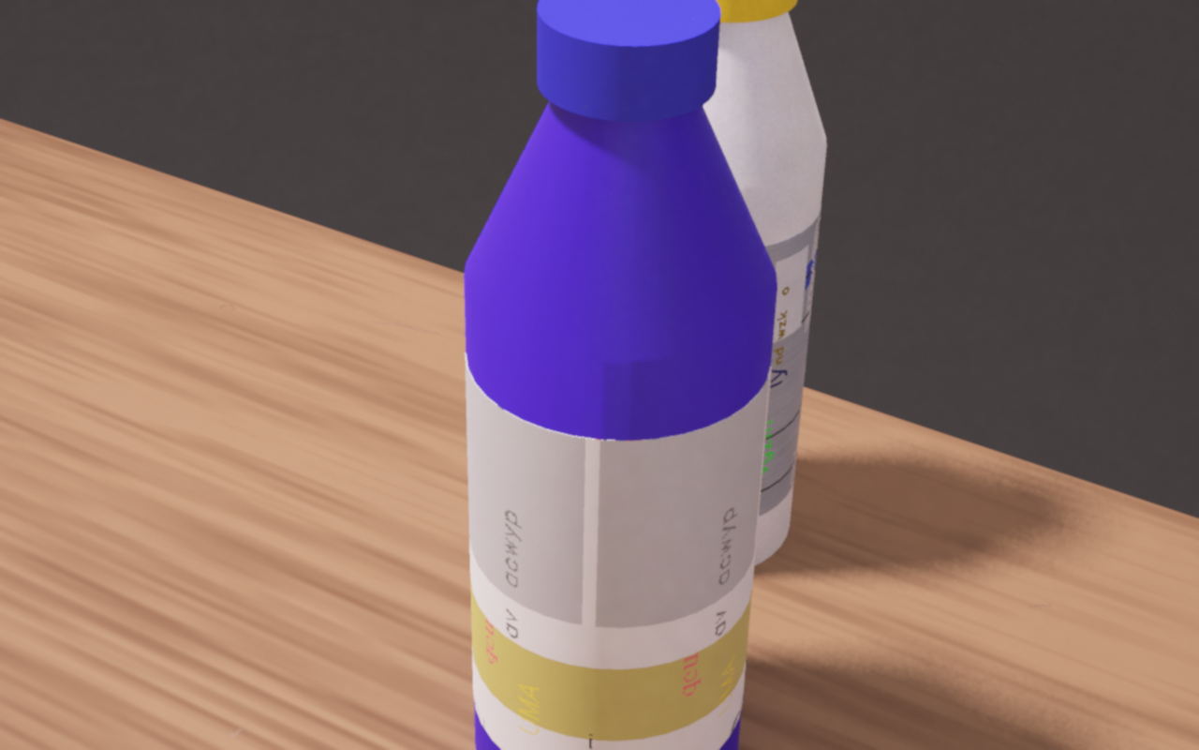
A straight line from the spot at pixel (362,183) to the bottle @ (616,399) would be 79.7 inches long.
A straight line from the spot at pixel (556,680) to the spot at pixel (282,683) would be 3.3 inches long.
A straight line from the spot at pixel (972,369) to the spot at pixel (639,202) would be 67.7 inches long.
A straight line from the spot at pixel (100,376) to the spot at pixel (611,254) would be 9.6 inches long.
